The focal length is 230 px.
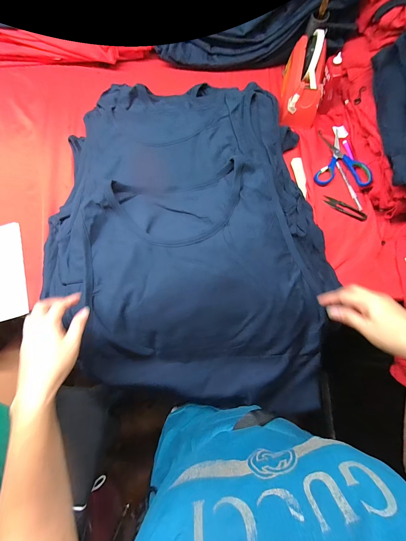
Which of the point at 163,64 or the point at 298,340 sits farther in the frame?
the point at 163,64

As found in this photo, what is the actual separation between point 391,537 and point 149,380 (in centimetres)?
44.4

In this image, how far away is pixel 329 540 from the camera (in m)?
0.158

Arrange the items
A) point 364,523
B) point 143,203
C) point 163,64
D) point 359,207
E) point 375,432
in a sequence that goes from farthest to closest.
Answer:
point 375,432 > point 163,64 > point 359,207 > point 143,203 > point 364,523

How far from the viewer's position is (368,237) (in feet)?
1.586

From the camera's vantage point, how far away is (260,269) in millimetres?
408

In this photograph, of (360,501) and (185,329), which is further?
(185,329)

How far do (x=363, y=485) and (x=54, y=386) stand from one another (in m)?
0.327

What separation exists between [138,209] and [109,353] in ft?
0.922

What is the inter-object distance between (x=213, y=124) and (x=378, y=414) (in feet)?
3.110

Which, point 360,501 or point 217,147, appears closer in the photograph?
point 360,501

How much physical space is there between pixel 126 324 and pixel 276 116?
0.554 meters

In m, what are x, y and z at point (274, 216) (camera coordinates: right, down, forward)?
(0.135, -0.102, 0.425)

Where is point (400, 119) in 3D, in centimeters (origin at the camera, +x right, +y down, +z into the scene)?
(40.9, -31.2, 46.6)

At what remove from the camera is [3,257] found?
462mm

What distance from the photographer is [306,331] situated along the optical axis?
447 mm

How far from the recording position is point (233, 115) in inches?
18.78

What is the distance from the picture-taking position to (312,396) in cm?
52.1

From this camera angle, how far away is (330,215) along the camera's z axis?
496mm

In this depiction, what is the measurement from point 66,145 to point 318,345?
722 millimetres

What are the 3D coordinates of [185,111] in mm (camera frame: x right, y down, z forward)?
(-38, -341, 483)

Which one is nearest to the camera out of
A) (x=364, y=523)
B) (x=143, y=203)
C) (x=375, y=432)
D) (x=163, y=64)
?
(x=364, y=523)

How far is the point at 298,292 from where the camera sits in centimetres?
41.2
